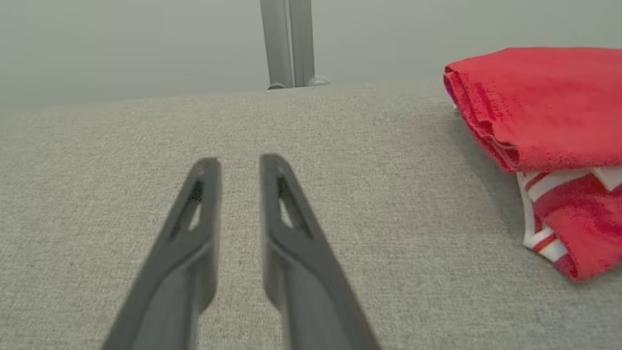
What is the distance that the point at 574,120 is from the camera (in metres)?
0.270

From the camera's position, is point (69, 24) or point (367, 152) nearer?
point (367, 152)

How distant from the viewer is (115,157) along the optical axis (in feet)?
1.157

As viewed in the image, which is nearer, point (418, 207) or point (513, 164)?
point (513, 164)

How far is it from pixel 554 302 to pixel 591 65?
0.514ft

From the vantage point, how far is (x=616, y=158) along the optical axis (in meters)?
0.241

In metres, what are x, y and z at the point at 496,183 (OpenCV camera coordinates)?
(0.110, 0.004, 0.310)

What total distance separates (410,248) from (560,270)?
0.068 meters

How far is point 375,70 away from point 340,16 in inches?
4.07

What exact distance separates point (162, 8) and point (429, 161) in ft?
1.715

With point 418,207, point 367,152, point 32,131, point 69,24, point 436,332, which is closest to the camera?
point 436,332

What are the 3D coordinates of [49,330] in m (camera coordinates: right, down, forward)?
(-0.132, 0.080, 0.226)

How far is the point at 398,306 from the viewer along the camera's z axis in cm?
23.9

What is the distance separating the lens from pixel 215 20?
0.695 meters

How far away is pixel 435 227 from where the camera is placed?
28.1 centimetres

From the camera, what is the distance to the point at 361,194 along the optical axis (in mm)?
303

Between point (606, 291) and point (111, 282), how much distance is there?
24.3 cm

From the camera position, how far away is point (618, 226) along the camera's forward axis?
24.6 centimetres

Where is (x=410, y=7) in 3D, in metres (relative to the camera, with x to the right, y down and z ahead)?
(0.141, -0.241, 0.695)

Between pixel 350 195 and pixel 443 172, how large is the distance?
6.4 cm

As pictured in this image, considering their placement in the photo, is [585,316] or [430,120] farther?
[430,120]

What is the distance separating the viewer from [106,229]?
28.1 centimetres

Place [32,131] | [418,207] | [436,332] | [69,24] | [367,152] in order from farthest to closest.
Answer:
[69,24]
[32,131]
[367,152]
[418,207]
[436,332]
